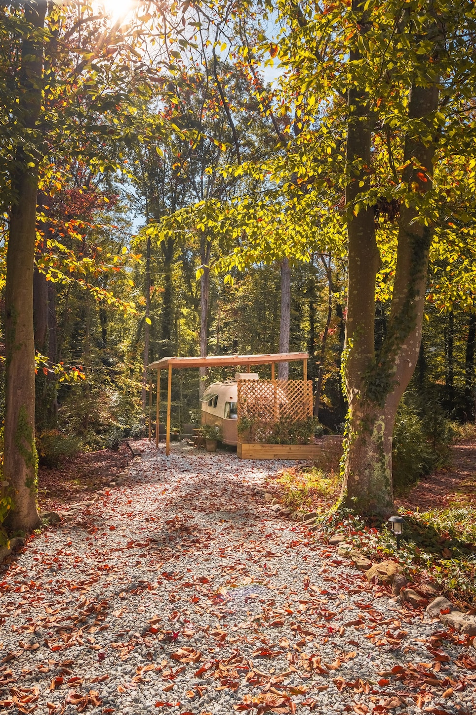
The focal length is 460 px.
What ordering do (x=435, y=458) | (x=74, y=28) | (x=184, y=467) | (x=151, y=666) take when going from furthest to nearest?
(x=184, y=467), (x=435, y=458), (x=74, y=28), (x=151, y=666)

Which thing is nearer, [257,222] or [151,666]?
[151,666]

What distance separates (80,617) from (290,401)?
32.2 ft

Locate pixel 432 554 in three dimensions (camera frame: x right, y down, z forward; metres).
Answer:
(1.76, 1.78, 4.23)

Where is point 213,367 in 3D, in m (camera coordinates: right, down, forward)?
(-1.29, 0.51, 23.43)

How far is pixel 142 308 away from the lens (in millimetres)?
23327

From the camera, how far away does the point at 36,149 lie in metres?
4.21

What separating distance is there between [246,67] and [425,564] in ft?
17.5

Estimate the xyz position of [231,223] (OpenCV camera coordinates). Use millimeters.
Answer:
(-89, -1850, 6345)

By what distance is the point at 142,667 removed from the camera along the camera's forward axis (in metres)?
2.87

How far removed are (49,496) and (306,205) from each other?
5.90m

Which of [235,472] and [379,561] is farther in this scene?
[235,472]

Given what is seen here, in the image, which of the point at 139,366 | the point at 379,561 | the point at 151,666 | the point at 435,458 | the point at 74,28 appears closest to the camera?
the point at 151,666

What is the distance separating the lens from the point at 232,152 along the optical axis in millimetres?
4851

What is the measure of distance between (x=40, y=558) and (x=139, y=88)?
4937 millimetres

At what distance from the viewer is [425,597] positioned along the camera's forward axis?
3.63m

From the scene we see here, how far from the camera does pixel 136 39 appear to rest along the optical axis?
4571 millimetres

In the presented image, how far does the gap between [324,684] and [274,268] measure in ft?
71.0

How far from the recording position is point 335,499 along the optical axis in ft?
20.7

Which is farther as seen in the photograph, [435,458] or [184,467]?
[184,467]

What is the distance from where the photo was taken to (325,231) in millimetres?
7065

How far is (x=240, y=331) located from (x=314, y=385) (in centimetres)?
501

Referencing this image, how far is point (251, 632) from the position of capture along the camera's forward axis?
3.29 meters
